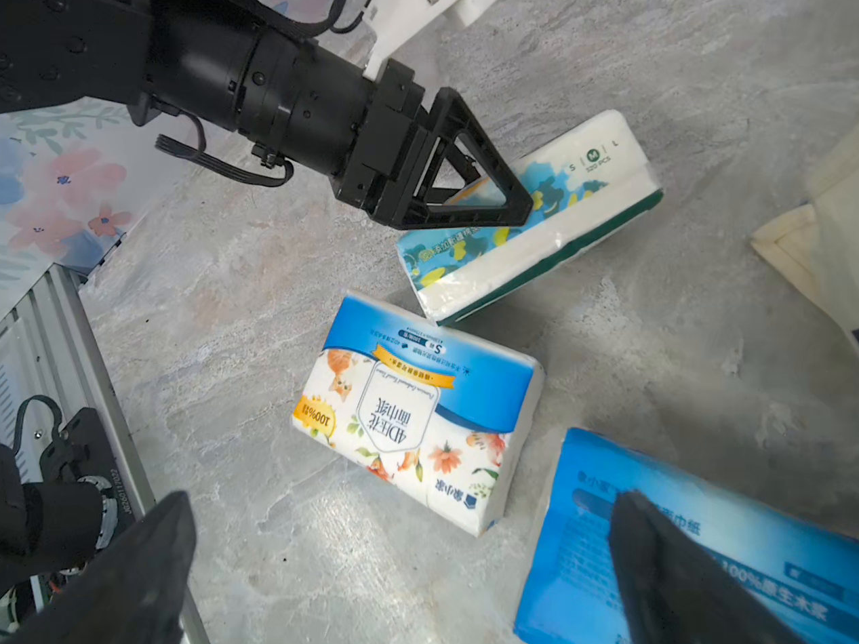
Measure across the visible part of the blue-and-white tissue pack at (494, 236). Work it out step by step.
Physical span ~ 14.5 cm
Edges: (412, 283), (643, 153)
Span in the image = sqrt((643 - 412)**2 + (283 - 153)**2) = 265 px
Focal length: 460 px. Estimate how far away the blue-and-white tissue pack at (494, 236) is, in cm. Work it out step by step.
Distance from the camera = focal length * physical span / span in the image = 460 * 14.5 / 265 = 25.2 cm
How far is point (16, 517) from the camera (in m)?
0.323
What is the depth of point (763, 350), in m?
0.270
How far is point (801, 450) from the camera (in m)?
0.248
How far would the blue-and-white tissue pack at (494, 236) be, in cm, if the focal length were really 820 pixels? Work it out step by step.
Distance from the camera = focal length * physical span / span in the image = 820 * 14.5 / 265 = 44.9 cm
